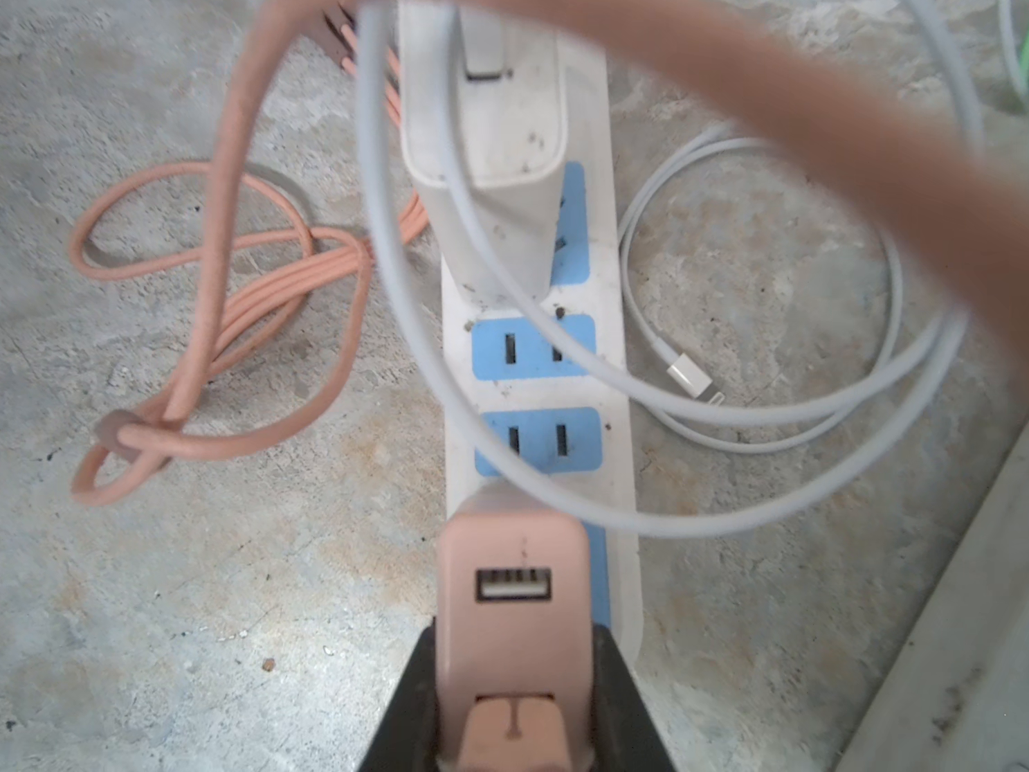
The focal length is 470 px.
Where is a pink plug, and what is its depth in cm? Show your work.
Pixel: (511, 589)
Edge pixels: (436, 627), (591, 627)
Span in the image = 591 - 436 = 155 px
Real span ~ 2.5 cm
Depth = focal length * real span / span in the image = 470 * 2.5 / 155 = 7.6 cm
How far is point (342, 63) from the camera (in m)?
0.170
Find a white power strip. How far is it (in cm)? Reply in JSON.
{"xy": [490, 358], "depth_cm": 12.7}
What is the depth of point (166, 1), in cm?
17.6
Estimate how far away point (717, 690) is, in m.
0.145
